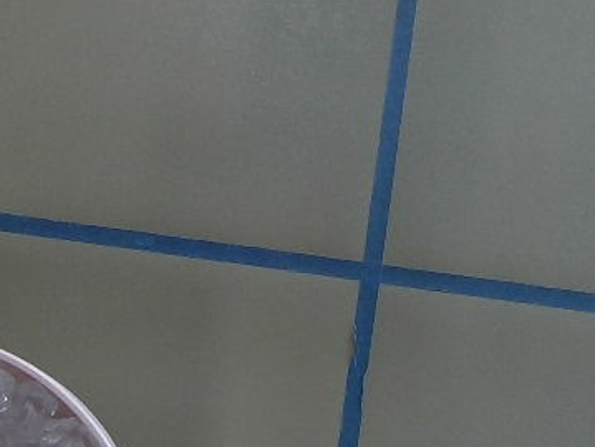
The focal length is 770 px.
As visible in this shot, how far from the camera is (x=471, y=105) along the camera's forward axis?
16.71 inches

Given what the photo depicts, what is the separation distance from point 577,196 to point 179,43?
0.23 meters

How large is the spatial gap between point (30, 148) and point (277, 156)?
136 mm

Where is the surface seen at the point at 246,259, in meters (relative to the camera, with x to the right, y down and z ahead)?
(-0.028, 0.019, 0.408)

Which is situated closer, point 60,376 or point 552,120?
point 60,376

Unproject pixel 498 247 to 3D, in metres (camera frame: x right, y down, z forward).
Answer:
(0.105, 0.013, 0.414)

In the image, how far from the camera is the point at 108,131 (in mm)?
415

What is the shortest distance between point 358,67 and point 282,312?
0.14m

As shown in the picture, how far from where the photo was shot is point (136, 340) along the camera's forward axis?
0.40 metres

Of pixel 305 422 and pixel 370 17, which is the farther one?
pixel 370 17

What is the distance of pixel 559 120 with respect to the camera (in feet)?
1.40

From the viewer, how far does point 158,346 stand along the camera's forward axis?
40.0cm

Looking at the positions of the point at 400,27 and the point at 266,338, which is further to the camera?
the point at 400,27

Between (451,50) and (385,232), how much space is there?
106mm

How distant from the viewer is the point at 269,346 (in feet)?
1.32

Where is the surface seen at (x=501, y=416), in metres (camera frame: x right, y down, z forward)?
(0.105, 0.100, 0.402)

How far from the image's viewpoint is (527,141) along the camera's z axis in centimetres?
42.3

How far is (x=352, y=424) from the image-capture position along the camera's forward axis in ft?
1.31

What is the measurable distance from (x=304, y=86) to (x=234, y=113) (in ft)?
0.13

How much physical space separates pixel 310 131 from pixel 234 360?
13.0cm

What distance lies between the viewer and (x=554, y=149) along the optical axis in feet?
1.39
